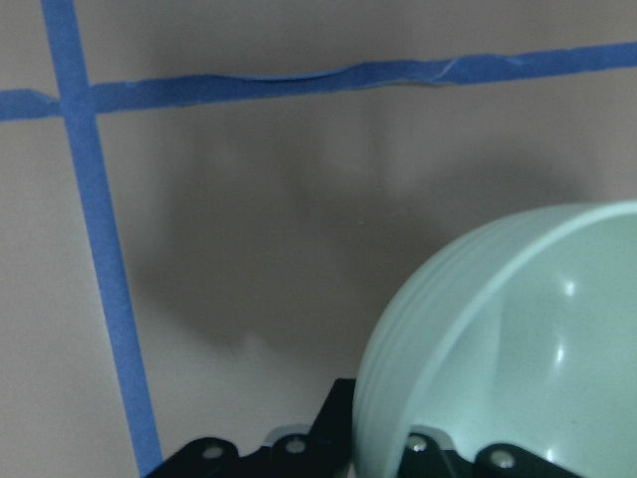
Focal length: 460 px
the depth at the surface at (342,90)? Roughly 17.0 cm from the viewpoint.
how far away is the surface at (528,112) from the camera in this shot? It's roughly 18.5 cm from the lens.
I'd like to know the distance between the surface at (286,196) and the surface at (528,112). approx 10.3 cm
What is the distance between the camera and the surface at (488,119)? Approximately 18.3 cm.
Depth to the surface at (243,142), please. Around 16.8 cm.
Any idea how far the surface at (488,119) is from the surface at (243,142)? About 9.6 cm apart.
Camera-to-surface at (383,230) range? Looks like 18.2 cm.
